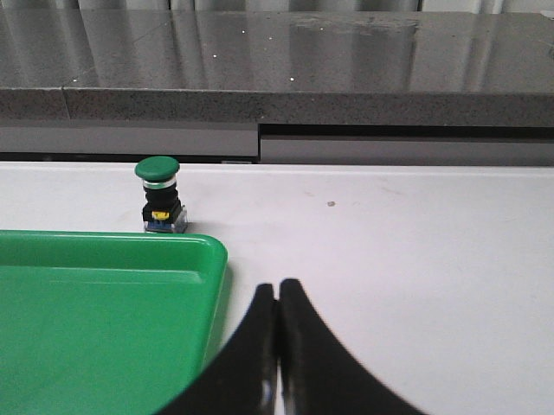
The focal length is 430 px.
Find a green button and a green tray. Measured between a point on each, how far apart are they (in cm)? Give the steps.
Green button: at (158, 168), depth ≈ 37.5 cm
Green tray: at (106, 313), depth ≈ 33.0 cm
Gap across the image ≈ 11.8 cm
Depth gap = 37.5 - 33.0 = 4.5 cm
Straight-line distance = √(gap across the image² + depth gap²) = √(11.8² + 4.5²) = 12.6 cm
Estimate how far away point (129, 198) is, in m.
0.478
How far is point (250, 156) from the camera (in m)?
0.556
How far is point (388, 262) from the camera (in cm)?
38.4
